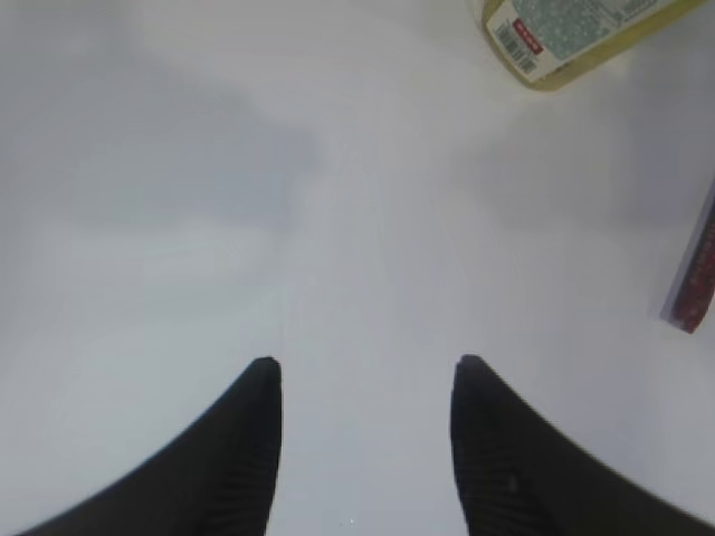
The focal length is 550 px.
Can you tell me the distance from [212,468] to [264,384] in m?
0.027

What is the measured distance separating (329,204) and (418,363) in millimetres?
90

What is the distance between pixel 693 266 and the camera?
281 mm

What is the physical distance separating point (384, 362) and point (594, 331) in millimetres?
107

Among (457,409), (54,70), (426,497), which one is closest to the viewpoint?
(457,409)

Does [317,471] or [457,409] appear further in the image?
[317,471]

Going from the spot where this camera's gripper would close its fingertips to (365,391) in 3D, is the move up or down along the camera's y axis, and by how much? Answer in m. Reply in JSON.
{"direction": "down", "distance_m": 0.038}

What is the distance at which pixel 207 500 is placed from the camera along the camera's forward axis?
2.69 inches

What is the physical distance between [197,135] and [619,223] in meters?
0.211

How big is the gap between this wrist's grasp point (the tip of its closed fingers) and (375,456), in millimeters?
167

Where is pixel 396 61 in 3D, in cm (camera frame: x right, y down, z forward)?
(1.8, -9.0, 26.5)

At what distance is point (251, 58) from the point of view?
0.259m

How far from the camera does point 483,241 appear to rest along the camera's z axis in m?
0.272

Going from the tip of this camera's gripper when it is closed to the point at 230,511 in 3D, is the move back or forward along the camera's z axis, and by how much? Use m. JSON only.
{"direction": "back", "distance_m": 0.042}

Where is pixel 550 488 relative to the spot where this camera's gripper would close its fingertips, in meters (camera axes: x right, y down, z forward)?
(0.023, -0.001, -0.049)

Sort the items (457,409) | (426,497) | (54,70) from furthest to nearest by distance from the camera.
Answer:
(426,497) → (54,70) → (457,409)

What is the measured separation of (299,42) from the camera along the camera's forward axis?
260mm

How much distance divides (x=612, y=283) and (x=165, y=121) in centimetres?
23.1

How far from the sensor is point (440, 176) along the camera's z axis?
0.881ft

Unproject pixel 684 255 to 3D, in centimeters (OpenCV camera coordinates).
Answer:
(16.6, 0.3, 28.1)

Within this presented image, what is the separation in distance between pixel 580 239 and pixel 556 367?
0.215 feet

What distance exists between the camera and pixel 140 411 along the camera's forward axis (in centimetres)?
26.1

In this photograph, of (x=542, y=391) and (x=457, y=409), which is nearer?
(x=457, y=409)

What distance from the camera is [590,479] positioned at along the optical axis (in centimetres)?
7.4

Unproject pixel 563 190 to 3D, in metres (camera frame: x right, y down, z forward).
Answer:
(0.102, -0.030, 0.274)

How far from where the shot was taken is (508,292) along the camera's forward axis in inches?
10.79

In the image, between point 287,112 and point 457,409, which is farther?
point 287,112
